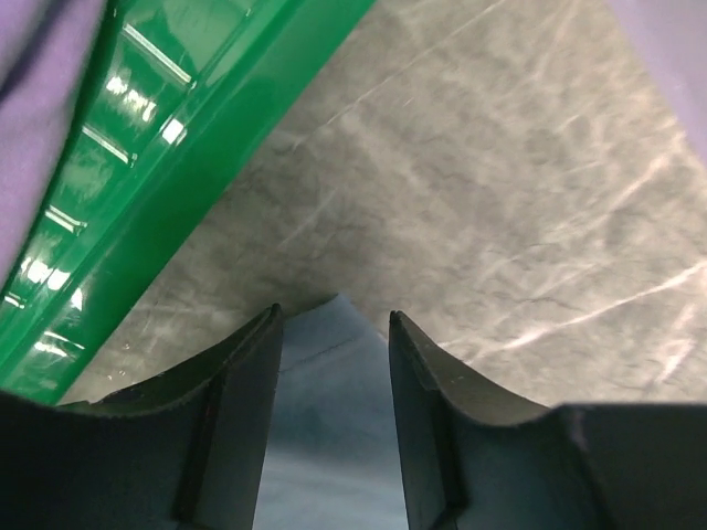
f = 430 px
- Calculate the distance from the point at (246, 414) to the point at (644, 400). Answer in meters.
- about 0.238 m
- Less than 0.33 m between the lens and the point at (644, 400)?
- yes
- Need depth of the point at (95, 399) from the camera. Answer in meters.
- about 0.149 m
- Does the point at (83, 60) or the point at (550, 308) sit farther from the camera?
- the point at (550, 308)
